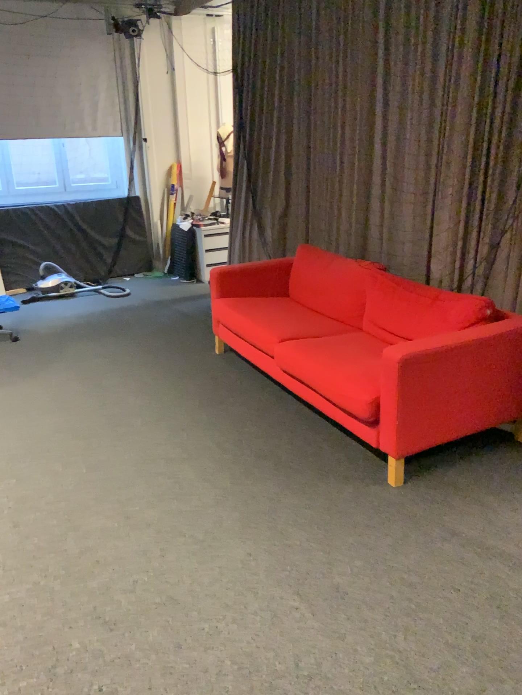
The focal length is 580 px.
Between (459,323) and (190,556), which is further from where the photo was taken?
(459,323)

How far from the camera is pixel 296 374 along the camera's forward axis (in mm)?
3148

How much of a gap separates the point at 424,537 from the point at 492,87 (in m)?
2.25

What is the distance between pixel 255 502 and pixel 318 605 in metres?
0.63

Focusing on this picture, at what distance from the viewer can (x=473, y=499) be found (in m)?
2.46

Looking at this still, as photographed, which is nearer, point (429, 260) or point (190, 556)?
point (190, 556)

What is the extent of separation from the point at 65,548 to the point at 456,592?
1.45 m

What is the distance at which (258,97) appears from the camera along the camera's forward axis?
496 centimetres

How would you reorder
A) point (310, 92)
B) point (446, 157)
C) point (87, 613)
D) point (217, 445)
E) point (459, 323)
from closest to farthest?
point (87, 613) < point (459, 323) < point (217, 445) < point (446, 157) < point (310, 92)

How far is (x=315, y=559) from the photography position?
7.06 ft

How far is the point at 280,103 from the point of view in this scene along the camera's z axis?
4.75m

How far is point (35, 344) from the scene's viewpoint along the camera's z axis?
4.53 metres

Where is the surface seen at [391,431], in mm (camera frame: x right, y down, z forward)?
(564, 394, 2482)

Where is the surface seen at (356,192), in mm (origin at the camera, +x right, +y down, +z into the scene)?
(692, -1059, 4160)

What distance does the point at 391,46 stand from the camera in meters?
3.62

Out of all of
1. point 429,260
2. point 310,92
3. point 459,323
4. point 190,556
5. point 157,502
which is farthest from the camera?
point 310,92

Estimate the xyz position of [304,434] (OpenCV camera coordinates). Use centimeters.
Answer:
(24, 50, 306)

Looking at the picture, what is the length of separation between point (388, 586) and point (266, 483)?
0.78m

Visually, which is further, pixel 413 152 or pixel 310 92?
pixel 310 92

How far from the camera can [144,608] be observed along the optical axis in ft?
6.38

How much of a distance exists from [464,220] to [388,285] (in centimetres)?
54

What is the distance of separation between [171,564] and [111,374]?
6.51 feet

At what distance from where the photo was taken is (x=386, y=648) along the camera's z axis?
177cm
